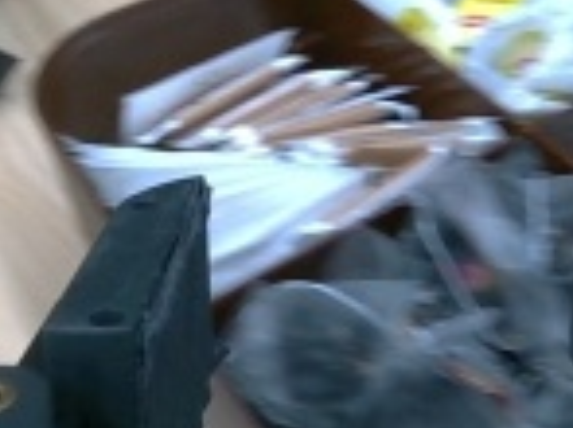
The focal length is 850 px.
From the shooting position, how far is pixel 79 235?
1.038ft

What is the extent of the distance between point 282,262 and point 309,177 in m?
0.031

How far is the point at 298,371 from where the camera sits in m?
0.212

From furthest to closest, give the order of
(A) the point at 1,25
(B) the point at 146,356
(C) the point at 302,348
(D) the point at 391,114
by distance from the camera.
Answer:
(A) the point at 1,25
(D) the point at 391,114
(C) the point at 302,348
(B) the point at 146,356

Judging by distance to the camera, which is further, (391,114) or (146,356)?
(391,114)

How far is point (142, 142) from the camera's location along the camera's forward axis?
29.8 cm

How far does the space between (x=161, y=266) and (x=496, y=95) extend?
222 mm

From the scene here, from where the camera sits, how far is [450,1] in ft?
1.096

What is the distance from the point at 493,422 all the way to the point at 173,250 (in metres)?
0.132

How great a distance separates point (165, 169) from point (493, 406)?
0.396 feet

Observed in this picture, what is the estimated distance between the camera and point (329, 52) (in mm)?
338

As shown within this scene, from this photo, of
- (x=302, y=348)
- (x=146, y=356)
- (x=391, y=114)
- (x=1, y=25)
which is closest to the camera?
(x=146, y=356)

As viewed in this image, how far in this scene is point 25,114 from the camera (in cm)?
36.8

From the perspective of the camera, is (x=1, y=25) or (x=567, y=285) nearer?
(x=567, y=285)

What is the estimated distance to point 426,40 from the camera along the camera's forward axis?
313 mm

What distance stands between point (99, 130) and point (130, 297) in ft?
0.763

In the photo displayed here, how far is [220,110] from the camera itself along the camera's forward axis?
30.5cm

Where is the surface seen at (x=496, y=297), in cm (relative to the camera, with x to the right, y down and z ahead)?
(5.8, 2.3, 23.3)

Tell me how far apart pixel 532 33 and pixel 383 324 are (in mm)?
135

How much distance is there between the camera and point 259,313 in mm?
218

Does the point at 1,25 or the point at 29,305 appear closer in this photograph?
the point at 29,305

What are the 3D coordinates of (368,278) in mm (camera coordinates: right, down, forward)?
(23, 18, 234)

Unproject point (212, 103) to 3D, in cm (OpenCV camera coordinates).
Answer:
(-2.6, -4.0, 30.4)
